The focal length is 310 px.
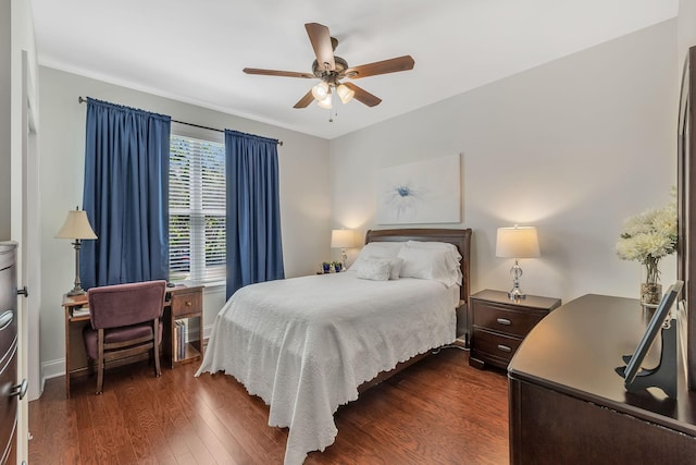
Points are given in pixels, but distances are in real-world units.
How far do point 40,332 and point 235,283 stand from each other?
5.57 feet

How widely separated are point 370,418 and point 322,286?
3.61 feet

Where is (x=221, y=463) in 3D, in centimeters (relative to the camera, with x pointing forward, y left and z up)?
(170, 70, -127)

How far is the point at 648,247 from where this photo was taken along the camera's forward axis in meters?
1.53

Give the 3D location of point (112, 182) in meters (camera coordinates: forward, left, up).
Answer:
(2.91, 2.21, 0.47)

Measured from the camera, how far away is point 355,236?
4.42m

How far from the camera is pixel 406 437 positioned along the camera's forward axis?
75.1 inches

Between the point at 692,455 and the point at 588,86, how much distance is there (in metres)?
2.88

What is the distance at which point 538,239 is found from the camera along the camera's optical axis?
9.39 ft

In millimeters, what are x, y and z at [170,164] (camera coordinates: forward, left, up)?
(3391, 1950, 739)

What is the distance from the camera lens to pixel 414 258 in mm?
3316

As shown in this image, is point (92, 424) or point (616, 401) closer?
point (616, 401)

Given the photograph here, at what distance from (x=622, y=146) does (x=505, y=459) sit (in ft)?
7.95

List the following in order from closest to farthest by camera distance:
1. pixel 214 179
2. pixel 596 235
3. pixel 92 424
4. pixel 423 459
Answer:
pixel 423 459 → pixel 92 424 → pixel 596 235 → pixel 214 179

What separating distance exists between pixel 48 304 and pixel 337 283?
2.52 meters

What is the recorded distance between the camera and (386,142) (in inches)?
163

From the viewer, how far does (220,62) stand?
8.97 ft

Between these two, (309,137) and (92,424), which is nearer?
(92,424)

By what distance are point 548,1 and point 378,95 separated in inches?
66.8

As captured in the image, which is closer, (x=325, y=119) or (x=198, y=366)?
(x=198, y=366)

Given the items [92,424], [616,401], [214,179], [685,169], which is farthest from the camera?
[214,179]

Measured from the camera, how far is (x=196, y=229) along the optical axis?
3611 millimetres

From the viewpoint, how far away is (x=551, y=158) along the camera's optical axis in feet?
9.14
